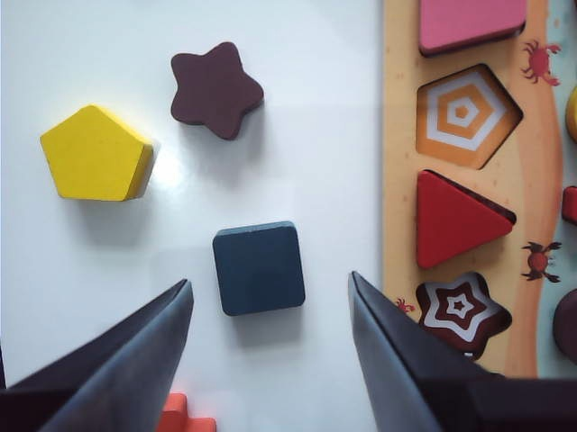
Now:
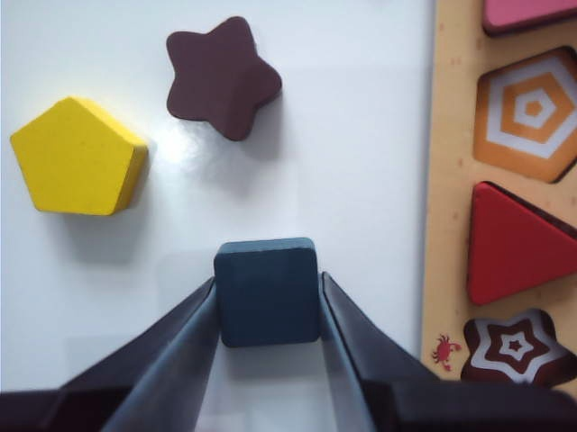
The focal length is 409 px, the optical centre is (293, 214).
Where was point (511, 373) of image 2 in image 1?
[457, 330]
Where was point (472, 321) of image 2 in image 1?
[423, 286]
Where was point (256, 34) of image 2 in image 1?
[242, 56]
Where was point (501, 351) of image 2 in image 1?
[448, 311]
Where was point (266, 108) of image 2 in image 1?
[252, 115]
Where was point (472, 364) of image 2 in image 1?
[425, 323]
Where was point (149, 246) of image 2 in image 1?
[153, 230]
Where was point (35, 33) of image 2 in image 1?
[59, 54]
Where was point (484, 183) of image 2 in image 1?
[426, 171]
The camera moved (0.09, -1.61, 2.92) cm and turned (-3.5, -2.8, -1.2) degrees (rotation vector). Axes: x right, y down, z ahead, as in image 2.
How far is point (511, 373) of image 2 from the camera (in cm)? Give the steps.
In image 1: (457, 330)
Lens distortion: small
Corrected for the turn = (457, 330) rotated by (3.5, 2.8, 1.2) degrees = (476, 309)
Shift in y = 309 - 373 = -64 px
Pixels from centre = 309 - 214 = 95 px
Depth = (focal length × move down - pixels from centre × move ahead) / shift = (409 × (-1.61) - 95 × 2.92) / (-64) = (-658.49 - 277.4) / (-64) = -935.89 / (-64) = 14.6 cm
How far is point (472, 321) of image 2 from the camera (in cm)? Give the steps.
In image 1: (423, 286)
Lens distortion: small
Corrected for the turn = (423, 286) rotated by (3.5, 2.8, 1.2) degrees = (443, 264)
Shift in y = 264 - 321 = -57 px
Pixels from centre = 264 - 214 = 50 px
Depth = (focal length × move down - pixels from centre × move ahead) / shift = (409 × (-1.61) - 50 × 2.92) / (-57) = (-658.49 - 146) / (-57) = -804.49 / (-57) = 14.1 cm
